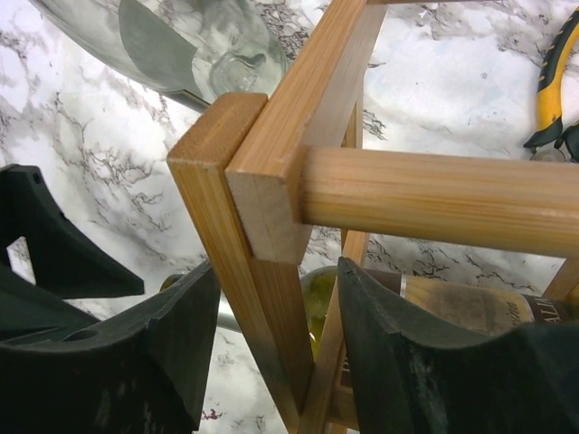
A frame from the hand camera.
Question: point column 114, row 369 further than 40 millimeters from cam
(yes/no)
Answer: Yes

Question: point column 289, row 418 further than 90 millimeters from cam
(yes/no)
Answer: Yes

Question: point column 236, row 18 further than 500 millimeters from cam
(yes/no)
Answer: No

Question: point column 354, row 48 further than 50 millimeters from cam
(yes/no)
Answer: Yes

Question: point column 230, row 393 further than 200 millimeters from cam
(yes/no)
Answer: Yes

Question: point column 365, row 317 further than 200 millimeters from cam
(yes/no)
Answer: No

